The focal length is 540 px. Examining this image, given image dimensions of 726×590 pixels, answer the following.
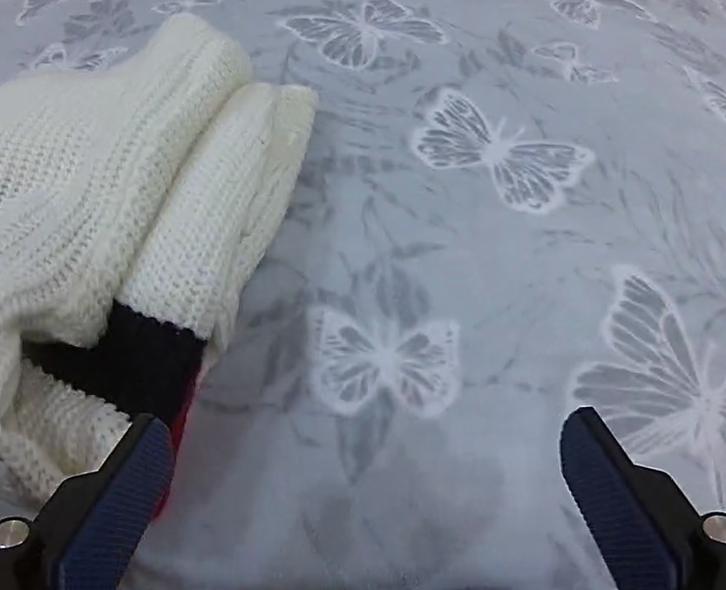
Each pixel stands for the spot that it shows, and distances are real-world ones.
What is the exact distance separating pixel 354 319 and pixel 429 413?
5.6 cm

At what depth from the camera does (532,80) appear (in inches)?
14.43

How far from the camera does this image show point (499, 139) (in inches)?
12.82

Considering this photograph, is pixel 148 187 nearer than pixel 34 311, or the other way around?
pixel 34 311

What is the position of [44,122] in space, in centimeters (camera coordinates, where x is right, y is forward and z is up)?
(-16.9, 23.8, 8.9)

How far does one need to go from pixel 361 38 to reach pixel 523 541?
37.2 centimetres

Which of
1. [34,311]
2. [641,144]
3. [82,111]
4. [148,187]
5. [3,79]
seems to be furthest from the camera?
[3,79]

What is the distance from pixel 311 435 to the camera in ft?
0.693

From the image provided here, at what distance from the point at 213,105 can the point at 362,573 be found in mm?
217

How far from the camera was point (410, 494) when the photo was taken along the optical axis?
19.8 centimetres

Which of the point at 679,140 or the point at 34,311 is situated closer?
the point at 34,311

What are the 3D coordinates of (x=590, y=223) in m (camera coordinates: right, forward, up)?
(0.128, 0.283, 0.040)

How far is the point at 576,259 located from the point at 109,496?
25.0 cm

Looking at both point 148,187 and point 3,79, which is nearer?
point 148,187

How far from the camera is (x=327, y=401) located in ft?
0.722

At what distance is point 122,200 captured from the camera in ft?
0.666

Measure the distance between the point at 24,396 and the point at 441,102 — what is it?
0.995ft

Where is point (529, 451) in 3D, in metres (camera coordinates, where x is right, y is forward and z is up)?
(0.068, 0.207, -0.065)

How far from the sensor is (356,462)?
20.5 centimetres

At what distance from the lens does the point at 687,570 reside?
0.062 metres

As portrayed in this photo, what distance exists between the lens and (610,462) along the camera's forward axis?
3.47 inches

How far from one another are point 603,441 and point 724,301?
221 mm

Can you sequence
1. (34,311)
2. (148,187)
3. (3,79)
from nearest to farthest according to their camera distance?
1. (34,311)
2. (148,187)
3. (3,79)
